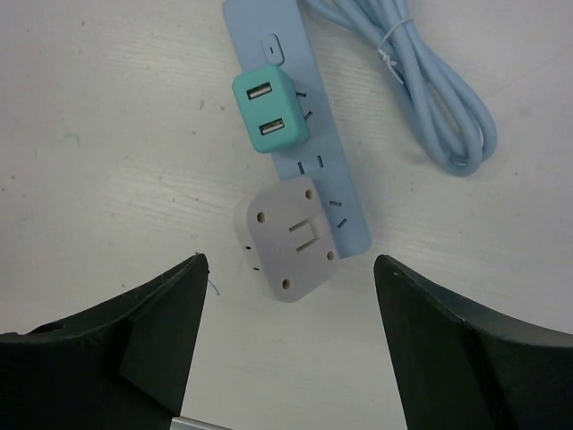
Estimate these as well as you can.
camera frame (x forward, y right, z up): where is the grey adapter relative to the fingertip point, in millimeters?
(51, 1, 9)

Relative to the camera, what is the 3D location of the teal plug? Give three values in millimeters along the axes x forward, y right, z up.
(173, -11, 54)

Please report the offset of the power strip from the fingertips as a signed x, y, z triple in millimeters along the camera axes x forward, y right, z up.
(74, 27, 36)

